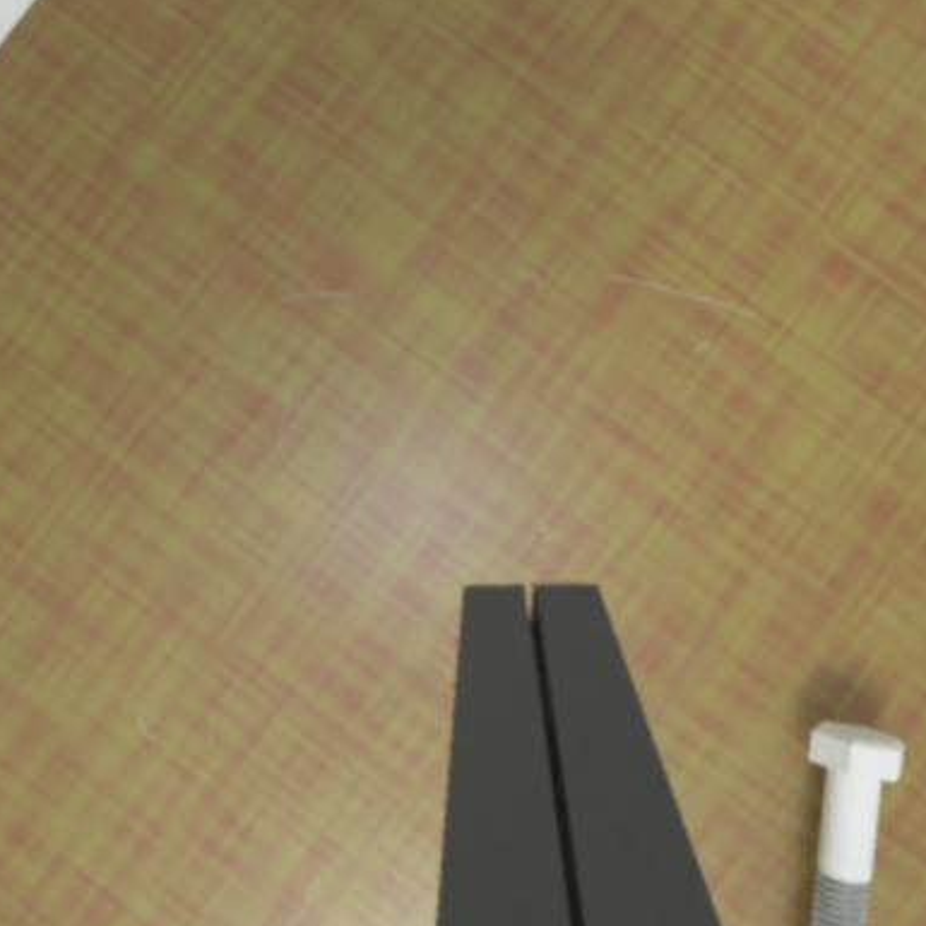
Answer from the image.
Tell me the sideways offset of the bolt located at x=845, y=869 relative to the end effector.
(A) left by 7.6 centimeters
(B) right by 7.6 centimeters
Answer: B
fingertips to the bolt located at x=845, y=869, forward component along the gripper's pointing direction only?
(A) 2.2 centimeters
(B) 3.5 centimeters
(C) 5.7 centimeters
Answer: B
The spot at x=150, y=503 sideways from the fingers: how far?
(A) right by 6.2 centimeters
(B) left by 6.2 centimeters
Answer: B
